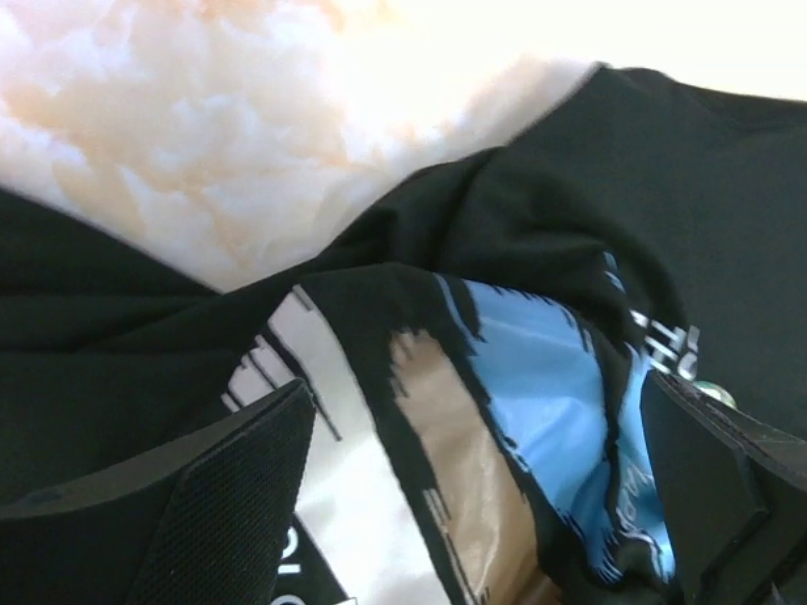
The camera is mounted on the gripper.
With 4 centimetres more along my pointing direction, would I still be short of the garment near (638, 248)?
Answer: yep
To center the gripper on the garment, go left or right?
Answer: right
